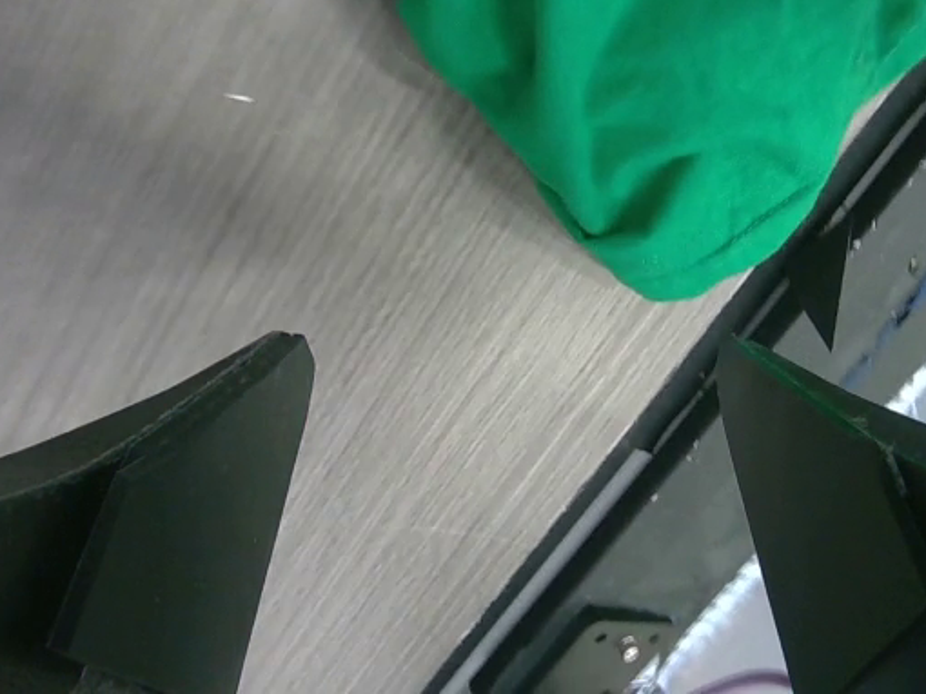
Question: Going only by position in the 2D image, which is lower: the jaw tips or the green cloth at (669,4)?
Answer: The jaw tips are lower in the 2D image.

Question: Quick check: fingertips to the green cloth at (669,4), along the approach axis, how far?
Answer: About 5.4 centimetres.

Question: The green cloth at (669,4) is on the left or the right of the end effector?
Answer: Easy: right.

